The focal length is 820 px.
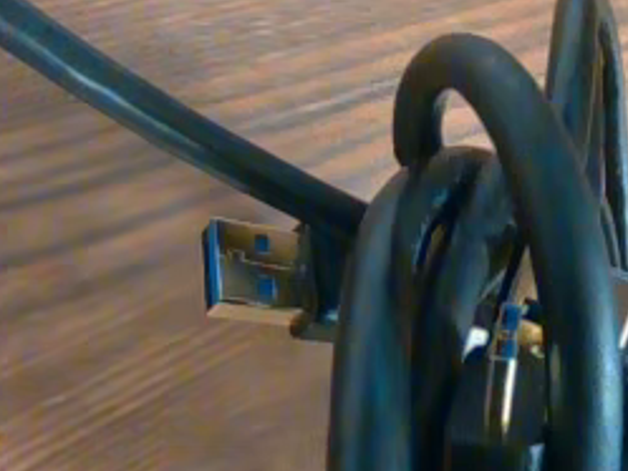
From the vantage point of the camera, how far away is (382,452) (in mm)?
64

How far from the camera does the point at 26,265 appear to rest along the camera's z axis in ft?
0.60

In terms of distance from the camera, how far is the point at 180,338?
0.19 meters

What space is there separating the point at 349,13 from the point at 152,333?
104mm

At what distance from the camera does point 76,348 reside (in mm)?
183

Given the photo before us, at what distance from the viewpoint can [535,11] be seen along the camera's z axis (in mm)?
266

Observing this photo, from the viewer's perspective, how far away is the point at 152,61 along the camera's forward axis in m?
0.21

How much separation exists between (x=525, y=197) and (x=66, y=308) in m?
0.13

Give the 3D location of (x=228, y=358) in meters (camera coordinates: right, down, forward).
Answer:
(-0.018, 0.028, 0.195)

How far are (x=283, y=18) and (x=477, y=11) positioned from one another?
0.221 ft

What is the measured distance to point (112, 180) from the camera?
19.5 cm

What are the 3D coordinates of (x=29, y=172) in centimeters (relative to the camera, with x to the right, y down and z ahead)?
(-5.8, -1.3, 18.9)

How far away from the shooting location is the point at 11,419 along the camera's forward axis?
17.5cm

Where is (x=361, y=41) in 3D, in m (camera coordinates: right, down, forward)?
(0.014, -0.055, 0.233)

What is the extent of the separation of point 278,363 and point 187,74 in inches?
2.89

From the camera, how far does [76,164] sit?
193 mm
